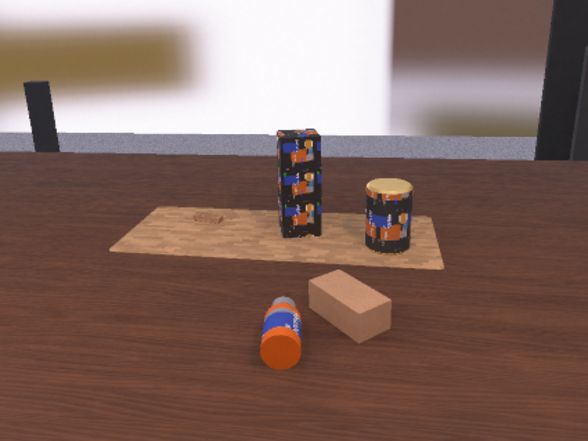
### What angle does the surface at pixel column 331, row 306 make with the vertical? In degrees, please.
1°.

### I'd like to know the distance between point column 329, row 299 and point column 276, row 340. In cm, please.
10.8 cm.

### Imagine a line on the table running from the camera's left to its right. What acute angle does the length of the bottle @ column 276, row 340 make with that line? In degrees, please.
89°.

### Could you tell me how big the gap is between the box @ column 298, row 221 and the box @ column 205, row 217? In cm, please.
11.2 cm.

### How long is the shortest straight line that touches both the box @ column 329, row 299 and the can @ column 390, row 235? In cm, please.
14.2 cm.

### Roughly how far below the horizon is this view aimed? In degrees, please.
22°.

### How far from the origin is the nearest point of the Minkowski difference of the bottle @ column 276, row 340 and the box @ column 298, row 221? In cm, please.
25.4 cm.

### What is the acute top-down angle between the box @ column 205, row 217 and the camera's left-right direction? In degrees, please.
22°.

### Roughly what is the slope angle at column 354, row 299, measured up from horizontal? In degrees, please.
1°.

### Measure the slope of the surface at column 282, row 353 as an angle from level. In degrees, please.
90°.

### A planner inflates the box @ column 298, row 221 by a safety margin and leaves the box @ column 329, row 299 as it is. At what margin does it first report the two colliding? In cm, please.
20.0 cm.

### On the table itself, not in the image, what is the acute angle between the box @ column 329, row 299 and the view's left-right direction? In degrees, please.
55°.

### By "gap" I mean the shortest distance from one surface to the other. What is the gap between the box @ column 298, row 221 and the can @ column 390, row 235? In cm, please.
8.0 cm.

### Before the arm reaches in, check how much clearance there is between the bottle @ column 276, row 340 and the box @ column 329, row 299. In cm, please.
3.4 cm.

